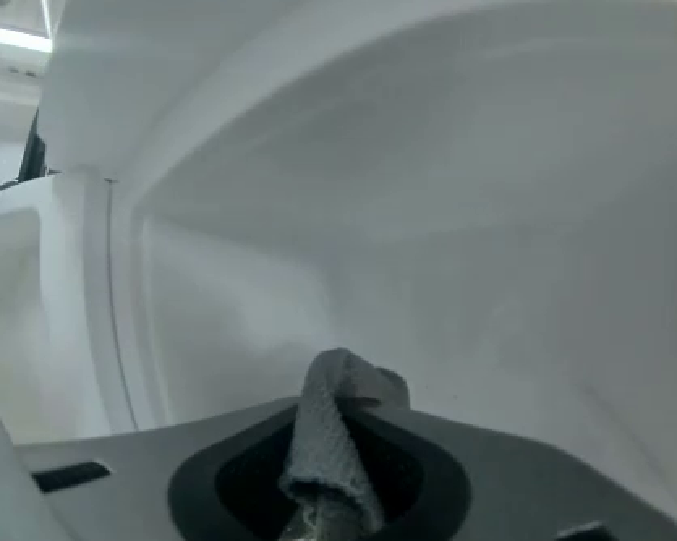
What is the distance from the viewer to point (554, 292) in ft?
0.49

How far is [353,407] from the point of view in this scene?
0.09 meters

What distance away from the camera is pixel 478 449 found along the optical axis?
2.21 inches

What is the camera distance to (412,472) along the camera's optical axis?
0.06 metres

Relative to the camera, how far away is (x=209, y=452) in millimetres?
54

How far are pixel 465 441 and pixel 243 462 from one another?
0.217 ft

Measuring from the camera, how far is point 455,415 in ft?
0.56

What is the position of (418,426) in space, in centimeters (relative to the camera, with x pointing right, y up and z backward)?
(2.7, -5.2, -7.2)

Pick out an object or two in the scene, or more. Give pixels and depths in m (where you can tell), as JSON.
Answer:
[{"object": "grey cloth", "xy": [329, 462], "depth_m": 0.068}, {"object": "white cabinet", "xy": [488, 188]}]

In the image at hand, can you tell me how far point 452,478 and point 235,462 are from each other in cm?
5.7

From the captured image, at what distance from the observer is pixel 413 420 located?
7.5cm

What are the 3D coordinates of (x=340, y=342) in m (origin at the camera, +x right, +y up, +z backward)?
(0.002, -0.063, -0.209)

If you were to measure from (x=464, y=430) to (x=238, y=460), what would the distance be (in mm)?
70

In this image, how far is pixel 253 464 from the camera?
0.06m
